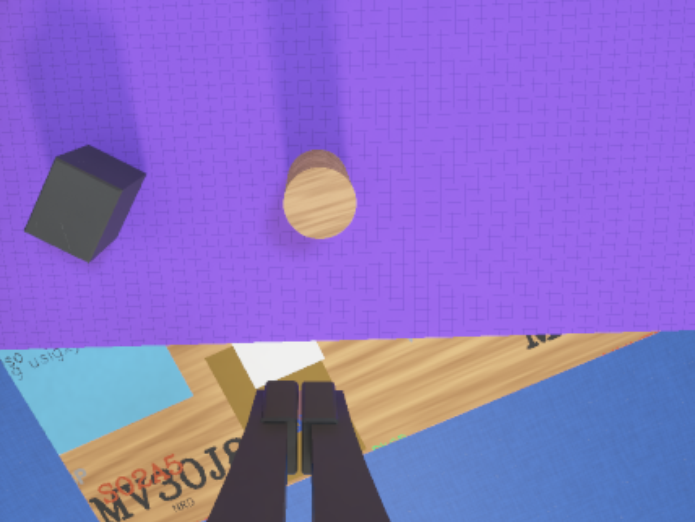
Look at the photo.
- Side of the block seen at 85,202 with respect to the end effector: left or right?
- Left, that's it.
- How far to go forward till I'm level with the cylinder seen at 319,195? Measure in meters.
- I'd say 0.232 meters.
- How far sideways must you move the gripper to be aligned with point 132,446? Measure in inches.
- 4.9 inches left or so.
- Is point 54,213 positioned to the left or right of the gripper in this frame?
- Looks like left.
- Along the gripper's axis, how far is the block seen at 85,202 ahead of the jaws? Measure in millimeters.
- About 249 millimeters.
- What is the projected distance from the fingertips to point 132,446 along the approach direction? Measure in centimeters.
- Point 132,446 is 31.6 centimeters ahead.
